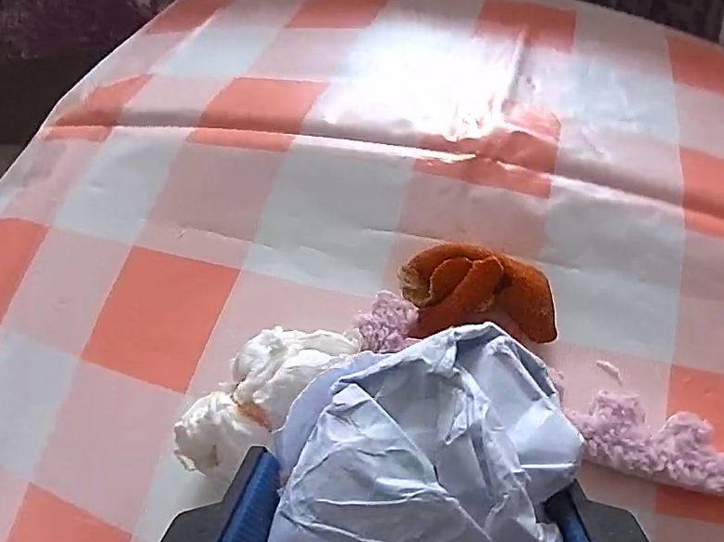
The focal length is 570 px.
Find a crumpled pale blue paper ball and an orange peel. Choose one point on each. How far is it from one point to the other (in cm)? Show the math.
Crumpled pale blue paper ball: pixel (416, 484), depth ≈ 9.7 cm
Orange peel: pixel (475, 288), depth ≈ 19.2 cm
Difference across the image ≈ 4.5 cm
Depth difference = 19.2 − 9.7 = 9.5 cm
Distance = √(difference across the image² + depth difference²) = √(4.5² + 9.5²) = 10.5 cm
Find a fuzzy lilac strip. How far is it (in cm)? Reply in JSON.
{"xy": [667, 447], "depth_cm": 17.2}
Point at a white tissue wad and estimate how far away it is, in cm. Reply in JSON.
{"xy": [267, 381], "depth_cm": 16.5}
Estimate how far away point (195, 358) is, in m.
0.209
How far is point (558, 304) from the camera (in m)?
0.207
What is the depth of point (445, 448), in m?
0.100
